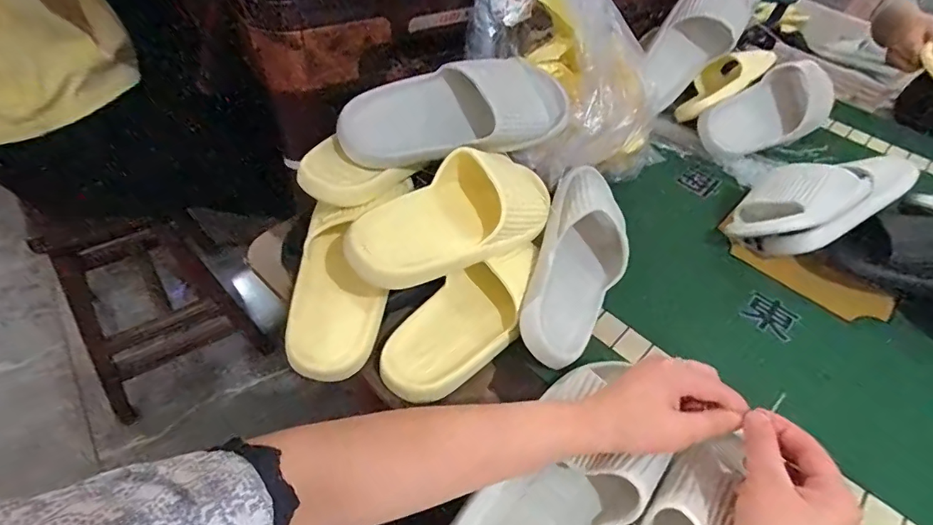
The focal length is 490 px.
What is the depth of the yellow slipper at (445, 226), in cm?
51.3
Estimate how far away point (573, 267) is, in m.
0.500
